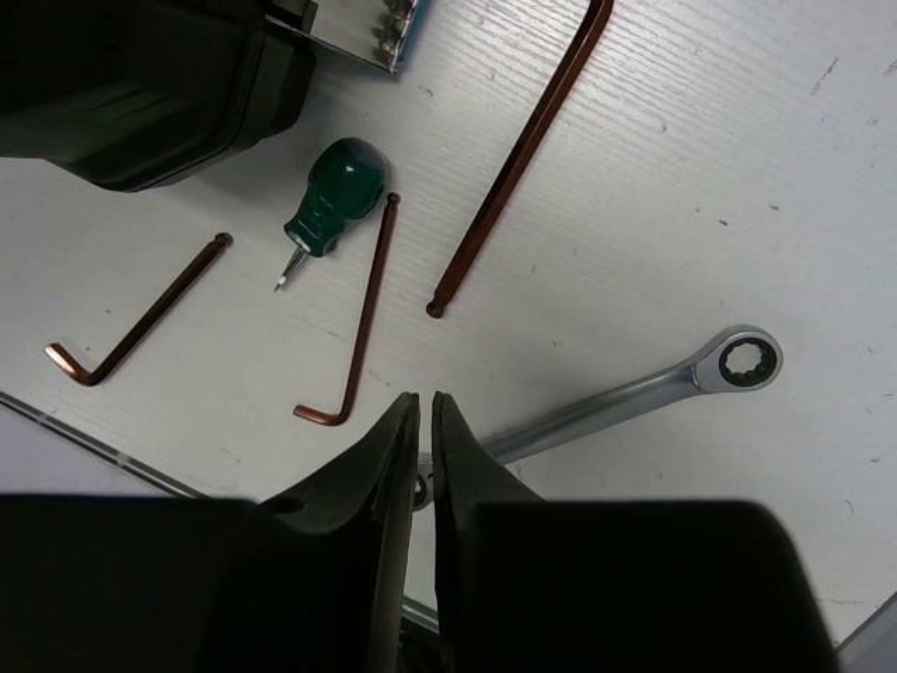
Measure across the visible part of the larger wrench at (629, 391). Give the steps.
True size ≈ 12.8 cm
Opposite edges: (532, 420), (780, 347)
Size in the image = √((780 - 532)² + (420 - 347)²) = 259 px
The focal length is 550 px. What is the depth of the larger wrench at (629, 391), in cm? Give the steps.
Distance from the camera = focal length · true size / size in the image = 550 · 12.8 / 259 = 27.2 cm
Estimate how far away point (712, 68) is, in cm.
23.5
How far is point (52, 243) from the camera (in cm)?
33.1
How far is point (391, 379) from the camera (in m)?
0.318
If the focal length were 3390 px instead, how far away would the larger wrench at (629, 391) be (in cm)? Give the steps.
Distance from the camera = focal length · true size / size in the image = 3390 · 12.8 / 259 = 167.5 cm
